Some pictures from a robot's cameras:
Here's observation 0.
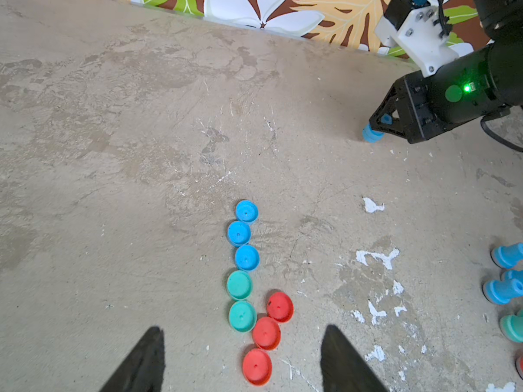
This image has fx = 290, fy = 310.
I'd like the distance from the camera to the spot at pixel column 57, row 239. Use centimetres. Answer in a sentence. The spot at pixel column 57, row 239 lies at roughly 27.2 cm from the camera.
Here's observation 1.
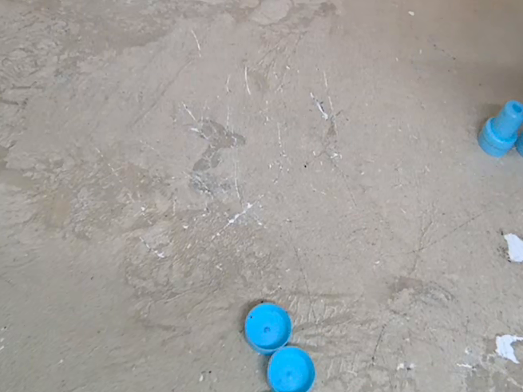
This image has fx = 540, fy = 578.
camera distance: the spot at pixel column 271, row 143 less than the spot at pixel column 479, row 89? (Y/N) Y.
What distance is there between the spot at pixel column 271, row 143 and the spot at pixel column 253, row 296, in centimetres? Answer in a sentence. Going straight from the spot at pixel column 271, row 143 to the spot at pixel column 253, row 296 covers 11.0 cm.
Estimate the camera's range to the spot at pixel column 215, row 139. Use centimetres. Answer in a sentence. The camera is separated from the spot at pixel column 215, row 139 by 37.4 cm.
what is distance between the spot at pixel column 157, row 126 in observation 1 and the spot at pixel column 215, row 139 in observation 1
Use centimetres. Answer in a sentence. The Euclidean distance from the spot at pixel column 157, row 126 in observation 1 to the spot at pixel column 215, row 139 in observation 1 measures 3.9 cm.
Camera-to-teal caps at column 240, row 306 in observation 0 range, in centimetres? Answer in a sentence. The teal caps at column 240, row 306 in observation 0 lies at roughly 28.7 cm from the camera.
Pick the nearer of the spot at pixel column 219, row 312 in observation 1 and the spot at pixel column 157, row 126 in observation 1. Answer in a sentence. Looking at the spot at pixel column 219, row 312 in observation 1 and the spot at pixel column 157, row 126 in observation 1, what sits nearer the lens is the spot at pixel column 219, row 312 in observation 1.
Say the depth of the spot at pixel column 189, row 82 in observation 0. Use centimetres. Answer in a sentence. The camera is separated from the spot at pixel column 189, row 82 in observation 0 by 41.3 cm.
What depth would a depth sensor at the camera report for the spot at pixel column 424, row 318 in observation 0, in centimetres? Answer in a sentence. The depth of the spot at pixel column 424, row 318 in observation 0 is 34.1 cm.
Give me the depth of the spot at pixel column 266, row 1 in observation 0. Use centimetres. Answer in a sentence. The picture puts the spot at pixel column 266, row 1 in observation 0 at a depth of 52.0 cm.
